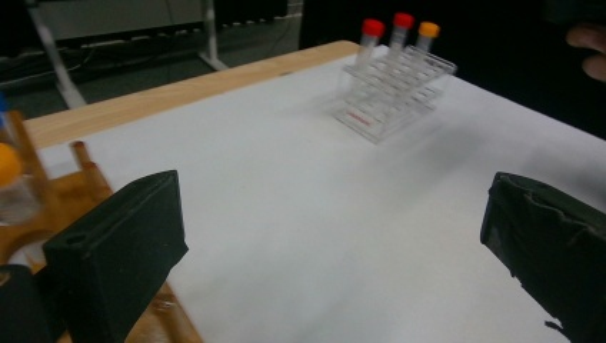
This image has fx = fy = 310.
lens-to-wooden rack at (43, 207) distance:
165 mm
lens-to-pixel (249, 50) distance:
2054 mm
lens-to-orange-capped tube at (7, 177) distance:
140 mm
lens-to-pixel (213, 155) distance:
343 mm
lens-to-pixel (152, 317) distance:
198 mm
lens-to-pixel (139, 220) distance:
69 mm
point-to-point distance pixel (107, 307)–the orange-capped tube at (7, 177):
127 mm
